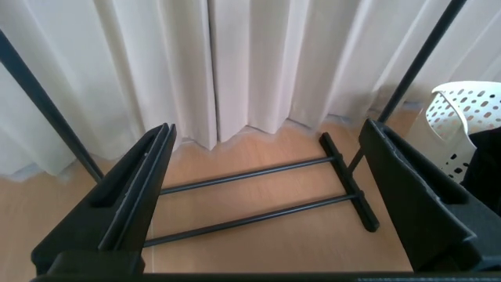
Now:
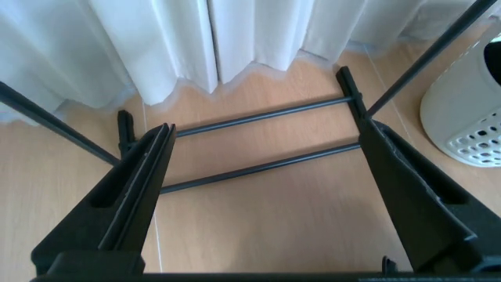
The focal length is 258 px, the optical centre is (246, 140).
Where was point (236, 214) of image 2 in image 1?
[232, 263]
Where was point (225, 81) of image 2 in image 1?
[223, 140]
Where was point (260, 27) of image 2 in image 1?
[254, 99]
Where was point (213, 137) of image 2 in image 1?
[212, 191]
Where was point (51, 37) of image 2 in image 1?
[88, 100]
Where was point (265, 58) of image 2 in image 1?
[257, 122]
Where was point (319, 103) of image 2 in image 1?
[306, 162]
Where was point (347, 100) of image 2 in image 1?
[330, 160]
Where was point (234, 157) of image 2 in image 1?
[231, 209]
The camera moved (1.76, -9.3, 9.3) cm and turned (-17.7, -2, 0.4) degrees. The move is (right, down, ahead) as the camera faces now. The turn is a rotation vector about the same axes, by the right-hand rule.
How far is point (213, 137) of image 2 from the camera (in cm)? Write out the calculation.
Match in image 1: (212, 191)
Lens distortion: small
Without the rotation = (212, 191) rotated by (17.7, 2, -0.4) degrees = (222, 111)
Disparity in y = 111 - 137 = -26 px
Pixels from centre = 111 - 140 = -29 px
Depth = (focal length * move down - pixels from centre * move ahead) / disparity = (258 * (-9.3) - (-29) * 9.3) / (-26) = (-2399.4 - (-269.7)) / (-26) = -2129.7 / (-26) = 81.9 cm
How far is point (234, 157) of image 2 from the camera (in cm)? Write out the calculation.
Match in image 1: (231, 209)
Lens distortion: small
Without the rotation = (231, 209) rotated by (17.7, 2, -0.4) degrees = (241, 128)
Disparity in y = 128 - 157 = -29 px
Pixels from centre = 128 - 140 = -12 px
Depth = (focal length * move down - pixels from centre * move ahead) / disparity = (258 * (-9.3) - (-12) * 9.3) / (-29) = (-2399.4 - (-111.6)) / (-29) = -2287.8 / (-29) = 78.9 cm
